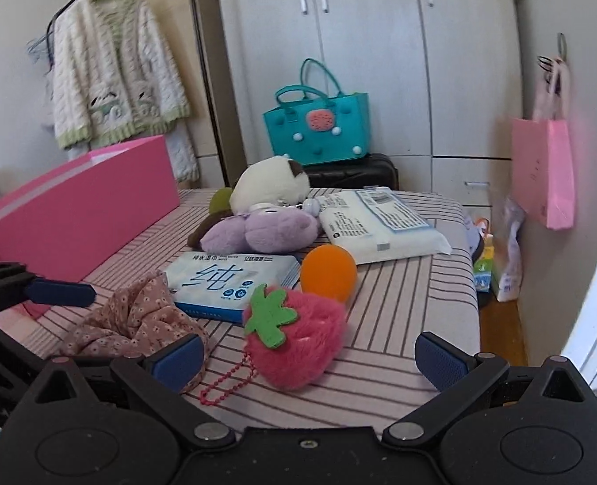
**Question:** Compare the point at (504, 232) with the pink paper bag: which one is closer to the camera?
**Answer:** the pink paper bag

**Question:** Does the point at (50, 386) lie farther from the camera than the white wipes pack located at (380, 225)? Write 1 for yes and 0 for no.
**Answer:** 0

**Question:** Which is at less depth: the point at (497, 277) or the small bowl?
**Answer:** no small bowl in this image

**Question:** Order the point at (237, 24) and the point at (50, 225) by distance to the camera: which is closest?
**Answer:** the point at (50, 225)

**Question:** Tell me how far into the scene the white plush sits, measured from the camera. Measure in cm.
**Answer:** 31.7 cm

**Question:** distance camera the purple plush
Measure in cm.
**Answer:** 26.3 cm

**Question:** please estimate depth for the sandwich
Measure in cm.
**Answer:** no sandwich in view

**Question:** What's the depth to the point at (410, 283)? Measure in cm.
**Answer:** 24.0 cm

